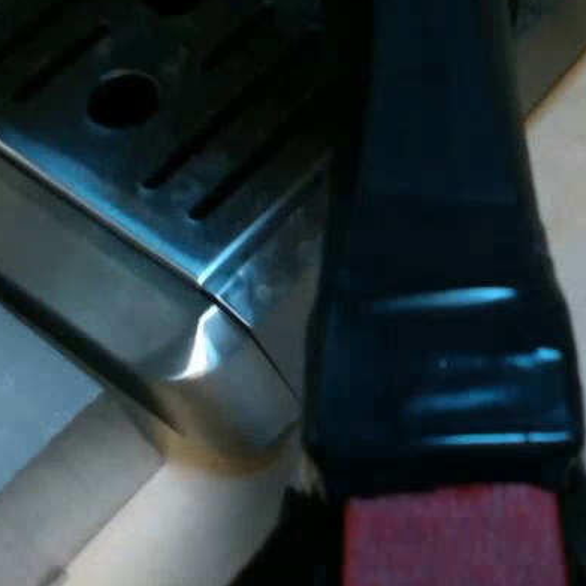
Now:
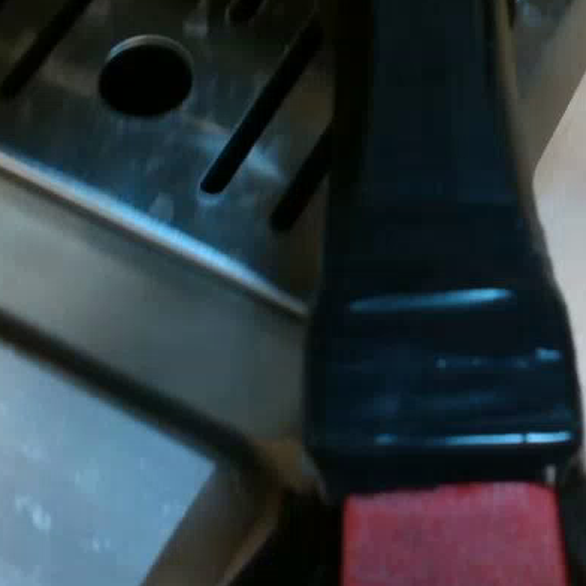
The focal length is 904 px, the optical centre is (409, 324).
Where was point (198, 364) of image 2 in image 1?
[110, 311]
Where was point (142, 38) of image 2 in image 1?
[127, 70]
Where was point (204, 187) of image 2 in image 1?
[145, 181]
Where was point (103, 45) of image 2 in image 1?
[97, 72]
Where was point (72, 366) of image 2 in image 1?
[18, 303]
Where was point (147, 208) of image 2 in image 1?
[98, 191]
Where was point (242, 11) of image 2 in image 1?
[209, 60]
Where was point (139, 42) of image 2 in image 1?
[124, 73]
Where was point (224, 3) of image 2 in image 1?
[197, 53]
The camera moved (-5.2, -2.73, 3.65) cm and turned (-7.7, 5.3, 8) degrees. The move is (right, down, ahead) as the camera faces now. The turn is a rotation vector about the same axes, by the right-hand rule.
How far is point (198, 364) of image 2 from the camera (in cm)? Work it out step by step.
Same point in image 1: (110, 311)
Lens distortion: small
With the camera's turn undone = (110, 311) rotated by (7.7, -5.3, -8) degrees = (4, 236)
Parallax in x = 4 - 198 = -194 px
Pixels from centre = 4 - 409 = -405 px
Depth = (focal length * move right - pixels from centre * move ahead) / parallax = (904 * (-5.2) - (-405) * 3.65) / (-194) = (-4700.8 - (-1478.25)) / (-194) = -3222.55 / (-194) = 16.6 cm
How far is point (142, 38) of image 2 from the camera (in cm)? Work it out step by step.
Same point in image 1: (127, 70)
Lens distortion: small
With the camera's turn undone = (127, 70) rotated by (7.7, -5.3, -8) degrees = (-28, -27)
Parallax in x = -28 - 142 = -170 px
Pixels from centre = -28 - 409 = -437 px
Depth = (focal length * move right - pixels from centre * move ahead) / parallax = (904 * (-5.2) - (-437) * 3.65) / (-170) = (-4700.8 - (-1595.05)) / (-170) = -3105.75 / (-170) = 18.3 cm
